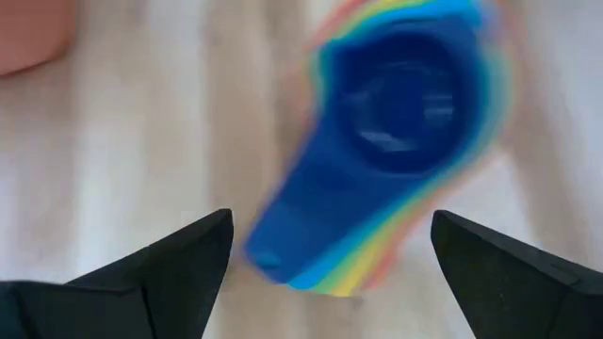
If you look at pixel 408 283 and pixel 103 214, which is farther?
pixel 103 214

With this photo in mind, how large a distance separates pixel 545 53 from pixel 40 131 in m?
0.34

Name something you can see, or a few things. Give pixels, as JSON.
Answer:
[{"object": "handles", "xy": [301, 239]}]

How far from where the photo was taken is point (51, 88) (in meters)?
0.22

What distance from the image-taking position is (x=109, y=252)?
0.618ft

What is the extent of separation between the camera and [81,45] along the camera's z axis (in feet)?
0.75

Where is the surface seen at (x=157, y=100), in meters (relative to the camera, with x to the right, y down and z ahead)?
(-0.102, -0.049, 0.210)

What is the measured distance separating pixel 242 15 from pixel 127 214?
6.10 inches

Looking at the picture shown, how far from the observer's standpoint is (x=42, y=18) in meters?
0.19

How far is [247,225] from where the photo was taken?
0.594 ft

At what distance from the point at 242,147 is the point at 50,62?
0.17m

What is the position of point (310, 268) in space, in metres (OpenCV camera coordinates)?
(0.002, 0.049, 0.156)

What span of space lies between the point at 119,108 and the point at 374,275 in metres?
0.20

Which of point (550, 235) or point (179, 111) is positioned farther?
point (179, 111)

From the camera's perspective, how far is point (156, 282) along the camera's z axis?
0.202ft

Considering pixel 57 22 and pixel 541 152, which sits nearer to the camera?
pixel 541 152

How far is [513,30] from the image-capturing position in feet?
0.61

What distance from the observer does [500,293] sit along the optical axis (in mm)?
75
